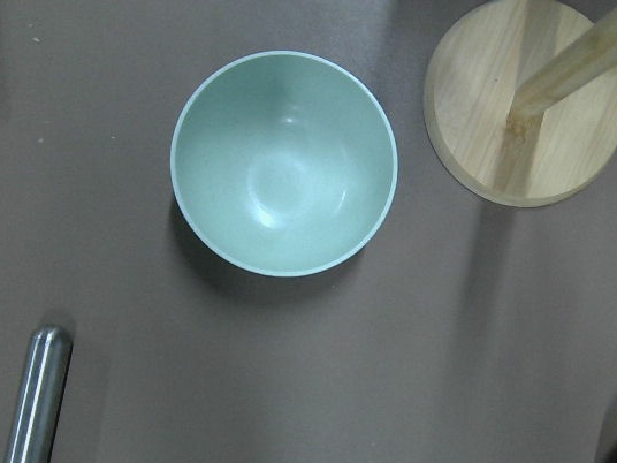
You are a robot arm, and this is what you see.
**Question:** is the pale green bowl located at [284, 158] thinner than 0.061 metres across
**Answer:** No

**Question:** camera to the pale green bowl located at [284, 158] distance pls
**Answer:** 0.361 metres

